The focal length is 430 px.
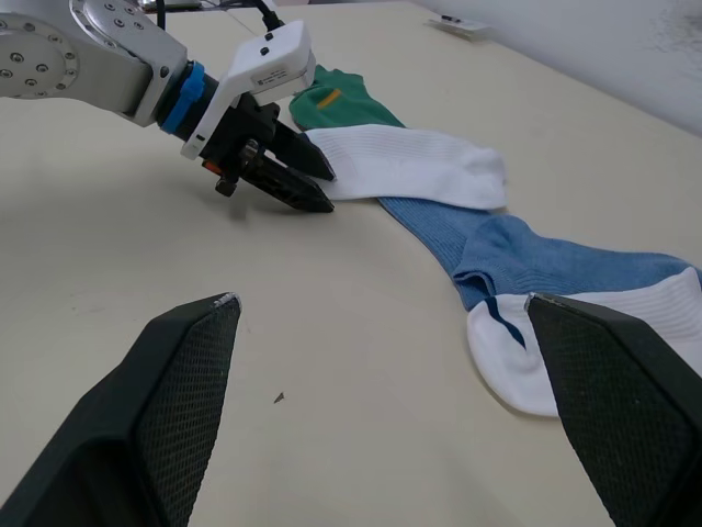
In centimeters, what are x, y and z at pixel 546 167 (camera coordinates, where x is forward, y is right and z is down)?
(44.5, 20.4, -9.6)

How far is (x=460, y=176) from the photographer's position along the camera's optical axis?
385 mm

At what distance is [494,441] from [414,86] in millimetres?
465

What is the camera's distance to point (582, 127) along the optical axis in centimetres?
53.1

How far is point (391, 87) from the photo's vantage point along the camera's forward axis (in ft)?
1.790

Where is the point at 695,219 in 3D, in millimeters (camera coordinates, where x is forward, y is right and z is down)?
(406, 331, -39)

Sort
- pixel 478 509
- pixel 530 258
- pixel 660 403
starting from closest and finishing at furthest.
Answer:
pixel 660 403, pixel 478 509, pixel 530 258

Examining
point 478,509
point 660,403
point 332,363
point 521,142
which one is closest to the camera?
point 660,403

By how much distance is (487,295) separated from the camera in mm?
289

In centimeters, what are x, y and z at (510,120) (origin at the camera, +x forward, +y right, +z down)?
(51.9, 19.4, -17.0)

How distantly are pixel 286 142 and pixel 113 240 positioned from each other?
0.145 metres

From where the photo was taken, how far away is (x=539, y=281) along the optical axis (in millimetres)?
303

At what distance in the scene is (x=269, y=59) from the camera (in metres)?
0.267

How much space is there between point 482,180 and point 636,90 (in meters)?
0.403

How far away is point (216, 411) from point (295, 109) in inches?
16.08

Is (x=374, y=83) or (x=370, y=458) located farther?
(x=374, y=83)

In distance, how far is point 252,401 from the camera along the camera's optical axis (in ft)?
0.730

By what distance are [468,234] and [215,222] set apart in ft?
0.642

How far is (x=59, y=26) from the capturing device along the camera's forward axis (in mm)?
237

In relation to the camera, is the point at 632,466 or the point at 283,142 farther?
the point at 283,142

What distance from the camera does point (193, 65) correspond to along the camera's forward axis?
0.289m

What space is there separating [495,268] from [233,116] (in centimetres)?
20.8

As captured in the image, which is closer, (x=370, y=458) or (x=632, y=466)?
(x=632, y=466)
